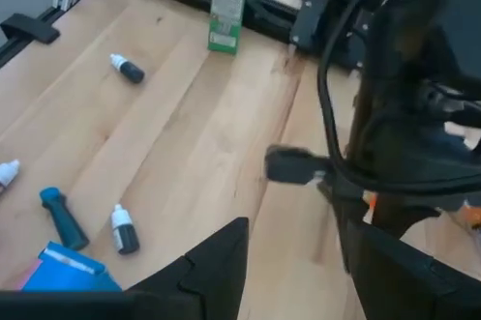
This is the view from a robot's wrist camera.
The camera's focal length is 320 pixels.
<question>Relative to where the hand is now, is the white cap located at (4, 173) left or right?</question>
<answer>That's left.</answer>
<question>How far forward along the gripper's pointing direction does the white cap located at (4, 173) sit relative to the gripper's fingertips? Give it in millimeters.</question>
<answer>Close to 173 mm.</answer>
